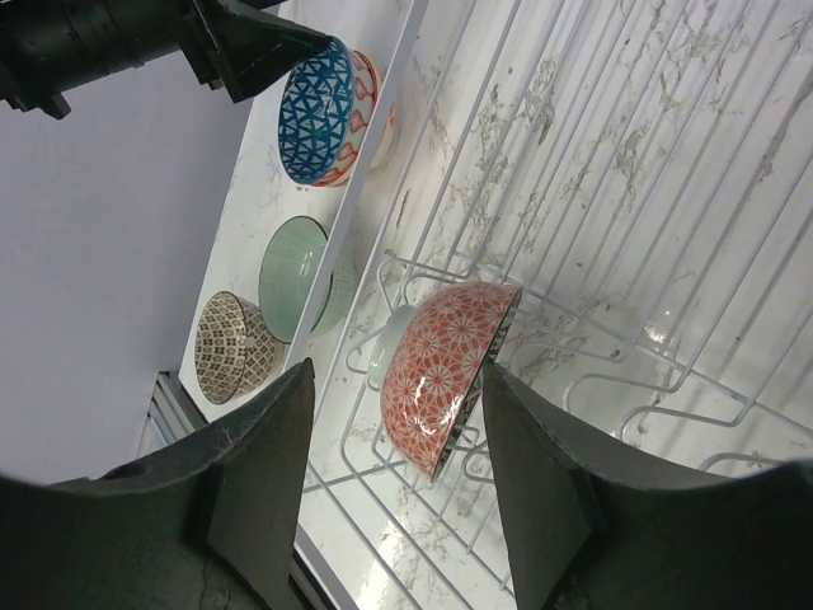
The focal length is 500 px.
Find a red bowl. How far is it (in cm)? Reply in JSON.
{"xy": [450, 375], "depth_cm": 22.2}
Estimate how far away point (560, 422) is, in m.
0.097
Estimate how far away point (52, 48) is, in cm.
31.7
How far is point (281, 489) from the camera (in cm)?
10.7
